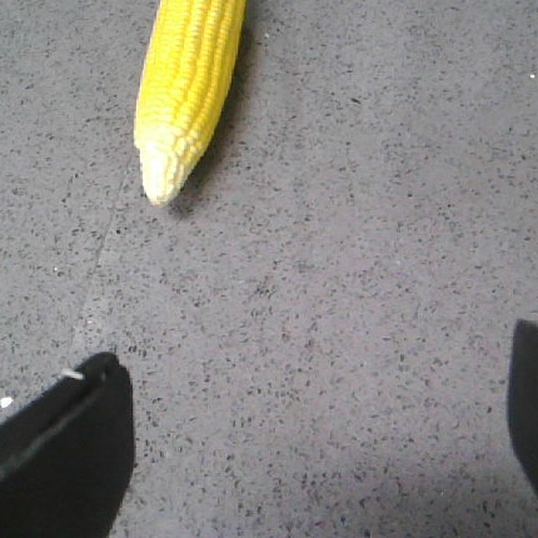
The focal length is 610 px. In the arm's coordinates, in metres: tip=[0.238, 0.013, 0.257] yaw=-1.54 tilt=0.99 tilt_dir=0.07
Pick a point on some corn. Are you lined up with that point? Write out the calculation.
Corn: at (189, 61)
Where the gripper would land if lowered straight down: (350, 536)
Gap right in the image ≈ -0.072 m
Gap up in the image ≈ 0.215 m
Image right, in the arm's axes = (cos(yaw), sin(yaw)) = (cos(-1.54), sin(-1.54)) = (0.031, -1.000)
Image up, in the arm's axes = (-sin(yaw), cos(yaw)) = (1.000, 0.031)
Move = gap right × image right + gap up × image up = -0.072 × (0.031, -1.000) + 0.215 × (1.000, 0.031) = (0.213, 0.079) m
Target = tip + move = (0.238, 0.013) + (0.213, 0.079) = (0.451, 0.092) m
Length of the move = √(0.213² + 0.079²) = 0.227 m
Lined up (within 0.02 m)? 0.227 ≥ 0.02, so no
